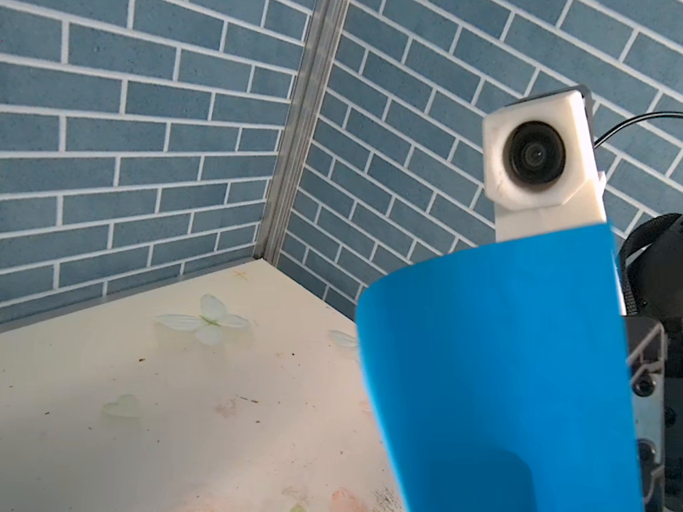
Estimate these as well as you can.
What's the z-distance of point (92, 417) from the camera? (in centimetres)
I'd estimate 50.1 centimetres.
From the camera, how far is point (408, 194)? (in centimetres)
Approximately 75.3 centimetres.
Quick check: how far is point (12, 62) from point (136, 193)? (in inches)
7.0 inches
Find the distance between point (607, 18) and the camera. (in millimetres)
I'd say 564 millimetres.
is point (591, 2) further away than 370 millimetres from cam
Yes
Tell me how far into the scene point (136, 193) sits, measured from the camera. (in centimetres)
65.8 centimetres from the camera.
